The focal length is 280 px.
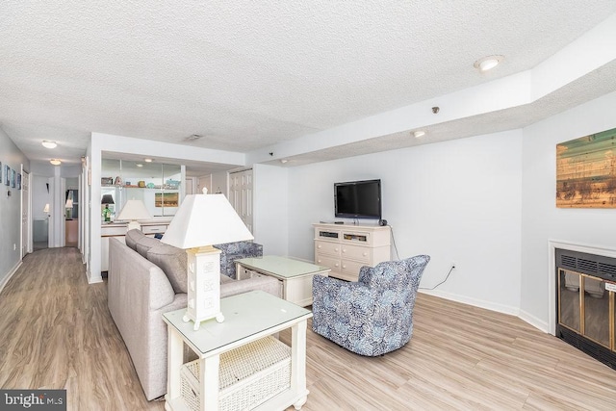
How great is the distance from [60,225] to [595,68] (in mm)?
11356

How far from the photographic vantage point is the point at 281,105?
3.27m

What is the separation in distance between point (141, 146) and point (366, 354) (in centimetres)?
483

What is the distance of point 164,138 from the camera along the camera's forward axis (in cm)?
484

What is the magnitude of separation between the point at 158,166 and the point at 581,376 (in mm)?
6808

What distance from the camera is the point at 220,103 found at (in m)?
3.20

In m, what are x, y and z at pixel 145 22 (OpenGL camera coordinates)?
(-1.02, 1.14, -1.76)

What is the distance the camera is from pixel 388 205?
4582mm

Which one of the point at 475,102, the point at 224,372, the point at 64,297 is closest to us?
the point at 224,372

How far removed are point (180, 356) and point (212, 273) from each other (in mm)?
582

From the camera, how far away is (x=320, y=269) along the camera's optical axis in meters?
3.48

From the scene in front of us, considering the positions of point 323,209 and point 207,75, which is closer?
point 207,75

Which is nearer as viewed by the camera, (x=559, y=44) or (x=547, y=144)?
(x=559, y=44)

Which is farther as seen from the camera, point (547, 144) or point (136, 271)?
point (547, 144)

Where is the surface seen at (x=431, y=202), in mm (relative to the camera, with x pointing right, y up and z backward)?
(1778, 42, -4043)

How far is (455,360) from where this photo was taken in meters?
2.30

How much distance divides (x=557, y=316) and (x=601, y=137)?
1.67m

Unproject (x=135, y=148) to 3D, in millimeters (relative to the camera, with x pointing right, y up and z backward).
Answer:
(-2975, 978, -4844)

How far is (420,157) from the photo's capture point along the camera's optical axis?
4.16m

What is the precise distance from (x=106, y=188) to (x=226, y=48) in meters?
4.65

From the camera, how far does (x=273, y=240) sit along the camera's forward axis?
6.36 metres

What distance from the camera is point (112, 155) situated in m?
5.01

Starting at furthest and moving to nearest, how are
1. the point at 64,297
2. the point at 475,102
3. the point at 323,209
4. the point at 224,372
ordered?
the point at 323,209 → the point at 64,297 → the point at 475,102 → the point at 224,372
